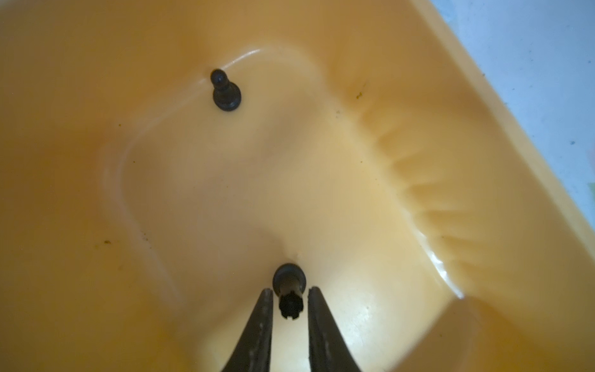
The real-world distance between the black pawn at column 225, row 92 and the spot at pixel column 147, row 238 is approximately 8.4 centimetres.
The real-world distance between the yellow tray at column 490, row 127 and the spot at pixel column 37, row 315 is approximately 15.8 centimetres.
The real-world distance between the spot at pixel column 204, row 107 and the spot at pixel column 432, row 137 is approximately 11.7 centimetres.
